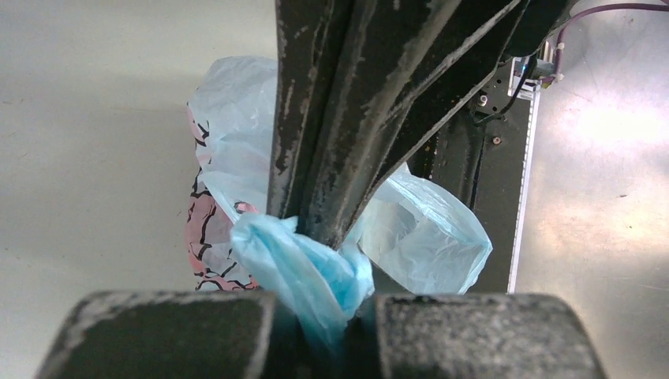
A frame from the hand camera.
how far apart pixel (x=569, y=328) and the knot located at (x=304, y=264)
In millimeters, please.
49

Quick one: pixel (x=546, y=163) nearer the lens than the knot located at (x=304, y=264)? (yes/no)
No

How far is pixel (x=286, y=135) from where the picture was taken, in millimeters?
62

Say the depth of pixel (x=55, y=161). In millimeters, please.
381

